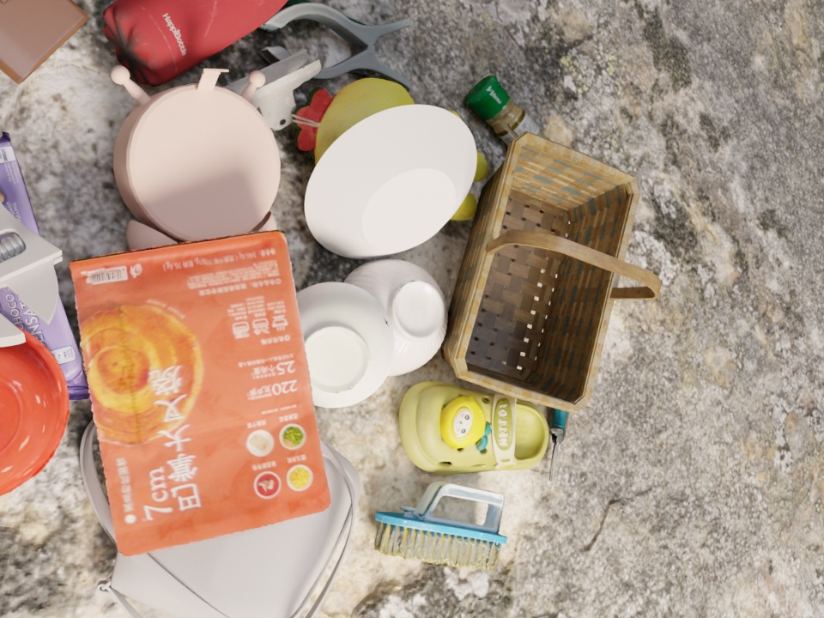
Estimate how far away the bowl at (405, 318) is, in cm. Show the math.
Edges: (371, 261), (421, 366)
True span across the line of sight ~ 11.4 cm
Span in the image = sqrt((421 - 371)**2 + (366 - 261)**2) = 116 px
Focal length ~ 790 px
Depth = focal length * true span / span in the image = 790 * 11.4 / 116 = 77.6 cm
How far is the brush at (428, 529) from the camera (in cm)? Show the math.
Edges: (374, 518), (506, 537)
True span across the line of sight ~ 12.8 cm
Span in the image = sqrt((506 - 374)**2 + (537 - 518)**2) = 133 px
Depth = focal length * true span / span in the image = 790 * 12.8 / 133 = 76.0 cm
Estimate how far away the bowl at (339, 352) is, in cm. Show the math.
Edges: (344, 282), (344, 407)
True span across the line of sight ~ 11.0 cm
Span in the image = 407 - 282 = 125 px
Depth = focal length * true span / span in the image = 790 * 11.0 / 125 = 69.5 cm
